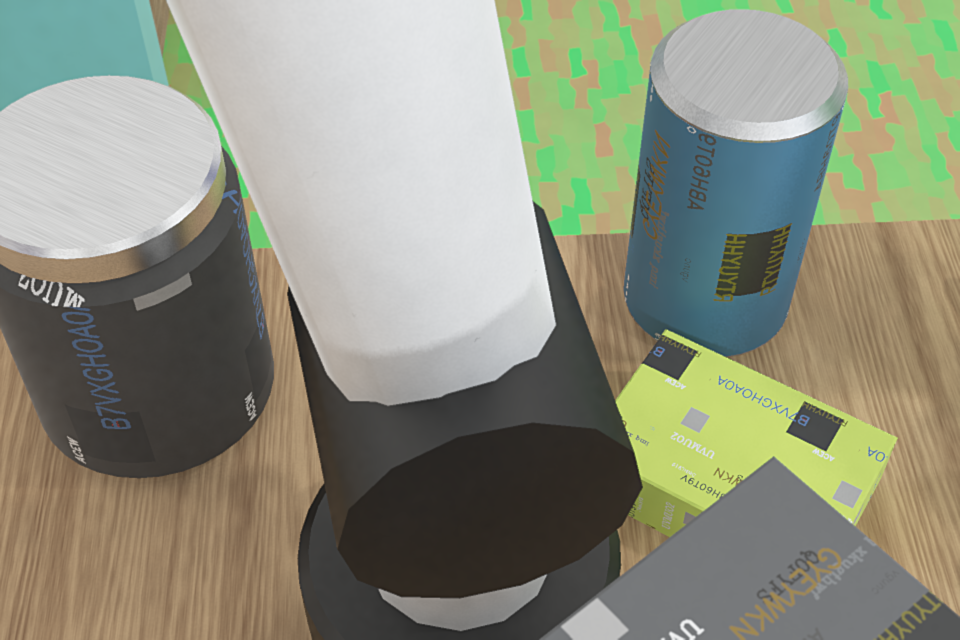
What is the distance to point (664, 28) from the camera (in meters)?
2.143

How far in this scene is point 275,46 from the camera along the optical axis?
0.788 feet

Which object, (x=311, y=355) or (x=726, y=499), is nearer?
(x=726, y=499)

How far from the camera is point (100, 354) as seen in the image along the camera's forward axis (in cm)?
43.6

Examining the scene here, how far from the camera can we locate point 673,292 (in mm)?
507

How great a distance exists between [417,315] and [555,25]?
6.260 ft

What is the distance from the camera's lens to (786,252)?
49.0cm

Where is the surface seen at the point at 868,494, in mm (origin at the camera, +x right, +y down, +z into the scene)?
(133, 60, 470)

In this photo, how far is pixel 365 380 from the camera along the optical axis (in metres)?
0.327

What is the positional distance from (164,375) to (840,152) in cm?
165.6

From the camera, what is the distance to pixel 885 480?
0.498 m

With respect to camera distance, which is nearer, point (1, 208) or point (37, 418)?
point (1, 208)

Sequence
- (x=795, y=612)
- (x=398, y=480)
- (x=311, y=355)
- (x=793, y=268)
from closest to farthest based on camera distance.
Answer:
(x=795, y=612) < (x=398, y=480) < (x=311, y=355) < (x=793, y=268)

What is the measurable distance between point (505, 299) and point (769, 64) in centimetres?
18.9

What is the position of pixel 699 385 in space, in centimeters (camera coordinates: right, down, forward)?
(7.9, 2.3, 49.1)

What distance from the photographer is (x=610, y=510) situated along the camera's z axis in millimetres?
361

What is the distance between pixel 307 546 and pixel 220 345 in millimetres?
74
